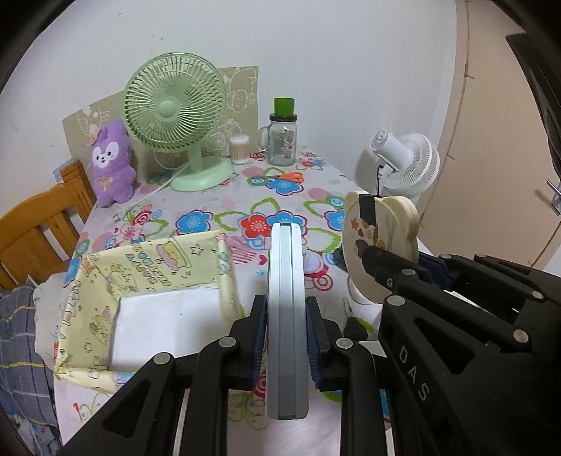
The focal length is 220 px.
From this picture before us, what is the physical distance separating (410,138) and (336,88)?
1.174ft

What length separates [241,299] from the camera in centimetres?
27.6

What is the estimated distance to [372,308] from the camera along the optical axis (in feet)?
0.883

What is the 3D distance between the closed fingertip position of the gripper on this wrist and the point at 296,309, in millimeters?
23

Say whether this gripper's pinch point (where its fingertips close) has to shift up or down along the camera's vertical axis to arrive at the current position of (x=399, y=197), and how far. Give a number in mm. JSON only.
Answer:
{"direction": "up", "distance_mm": 61}

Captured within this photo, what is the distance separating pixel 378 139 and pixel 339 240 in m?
0.544

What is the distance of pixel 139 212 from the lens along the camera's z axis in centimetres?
41.2

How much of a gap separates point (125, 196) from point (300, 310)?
0.555 metres

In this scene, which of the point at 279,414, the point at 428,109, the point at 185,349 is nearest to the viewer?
the point at 279,414

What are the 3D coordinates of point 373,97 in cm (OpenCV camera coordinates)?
(35.5, -57.4, 63.8)

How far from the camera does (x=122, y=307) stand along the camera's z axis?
0.240m

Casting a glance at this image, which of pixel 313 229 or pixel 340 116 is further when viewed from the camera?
pixel 340 116

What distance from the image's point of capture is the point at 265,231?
37.0 cm

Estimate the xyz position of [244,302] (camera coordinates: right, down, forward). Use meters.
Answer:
(-0.049, 0.076, 0.273)

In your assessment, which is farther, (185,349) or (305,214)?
(305,214)

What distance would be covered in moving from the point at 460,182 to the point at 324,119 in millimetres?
869

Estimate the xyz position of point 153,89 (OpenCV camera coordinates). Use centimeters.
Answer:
(-23.0, -27.8, 25.7)

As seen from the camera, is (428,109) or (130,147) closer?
(130,147)

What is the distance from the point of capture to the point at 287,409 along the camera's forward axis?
0.078m

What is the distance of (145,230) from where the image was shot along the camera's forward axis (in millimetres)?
368

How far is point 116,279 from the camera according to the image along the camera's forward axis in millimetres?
222

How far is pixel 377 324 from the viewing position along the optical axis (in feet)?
0.822

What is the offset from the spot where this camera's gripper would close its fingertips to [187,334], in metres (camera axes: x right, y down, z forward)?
(-0.116, 0.075, 0.098)

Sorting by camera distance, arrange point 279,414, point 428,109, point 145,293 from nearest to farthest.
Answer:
point 279,414
point 145,293
point 428,109

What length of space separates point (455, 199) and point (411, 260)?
125.8 cm

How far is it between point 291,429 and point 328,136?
2.678 feet

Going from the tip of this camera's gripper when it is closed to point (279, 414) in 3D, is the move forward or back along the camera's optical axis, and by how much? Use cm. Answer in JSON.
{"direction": "back", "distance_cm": 5.4}
